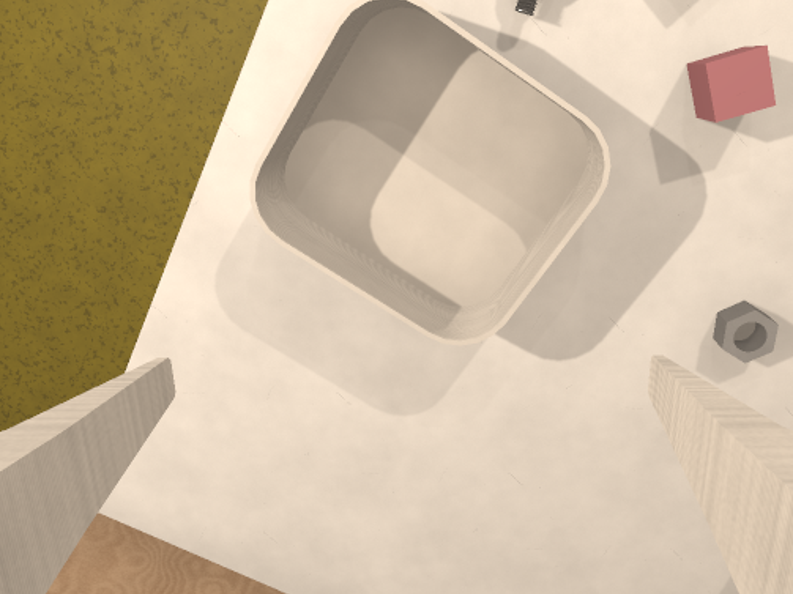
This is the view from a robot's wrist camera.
**Question:** How should the TCP move vertically in its camera image, up or down, to point straight at the cube seen at (732, 84)?
**Answer:** up

**Question:** Determine the lateral and vertical displacement of the end effector required to align it with the surface at (473, 423) in the gripper's frame. Report lengths in cm. Just the number. Positive means right and down.
**Answer:** (2.6, 22.3)

**Question:** how far ahead of the gripper tips is the bin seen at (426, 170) along its axis
Report lengths in cm. Just the number.
**Answer:** 33.3

**Question:** Does the ray from the fingers go within 3 centimetres of the bin? (Y/N)
**Answer:** Y

